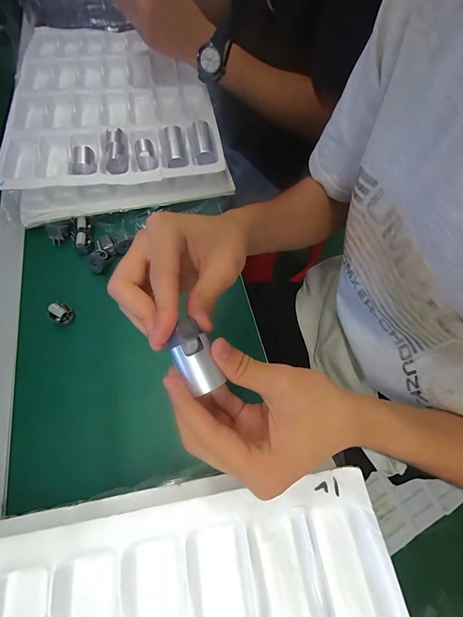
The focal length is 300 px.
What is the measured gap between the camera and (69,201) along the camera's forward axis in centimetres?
43.0

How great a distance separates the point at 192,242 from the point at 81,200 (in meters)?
0.302

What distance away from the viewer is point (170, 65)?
1.773 feet

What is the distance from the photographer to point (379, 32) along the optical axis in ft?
0.846

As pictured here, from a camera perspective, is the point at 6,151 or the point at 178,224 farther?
the point at 6,151

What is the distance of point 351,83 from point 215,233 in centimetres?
23.2

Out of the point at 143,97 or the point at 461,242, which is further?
the point at 143,97

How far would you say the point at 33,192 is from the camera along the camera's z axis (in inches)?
15.85

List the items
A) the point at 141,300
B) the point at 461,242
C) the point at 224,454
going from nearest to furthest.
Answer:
the point at 224,454 < the point at 141,300 < the point at 461,242

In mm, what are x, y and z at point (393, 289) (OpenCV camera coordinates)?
(162, -19, 298)

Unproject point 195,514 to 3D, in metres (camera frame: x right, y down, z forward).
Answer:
(-0.027, 0.152, 0.216)

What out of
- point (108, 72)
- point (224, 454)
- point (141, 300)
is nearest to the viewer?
point (224, 454)

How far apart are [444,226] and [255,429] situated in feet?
0.702

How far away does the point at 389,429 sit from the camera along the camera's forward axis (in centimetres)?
20.6

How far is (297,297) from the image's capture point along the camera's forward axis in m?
0.528

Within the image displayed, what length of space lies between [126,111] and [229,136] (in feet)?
0.602

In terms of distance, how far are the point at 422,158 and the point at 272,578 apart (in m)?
0.345

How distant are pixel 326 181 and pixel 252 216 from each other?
15.4 centimetres

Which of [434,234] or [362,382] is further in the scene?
[362,382]

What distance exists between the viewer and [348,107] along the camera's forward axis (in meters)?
0.312

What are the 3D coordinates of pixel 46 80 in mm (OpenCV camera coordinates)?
(-319, -393, 509)

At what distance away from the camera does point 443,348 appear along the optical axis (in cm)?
27.9

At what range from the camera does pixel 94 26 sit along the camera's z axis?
2.101ft
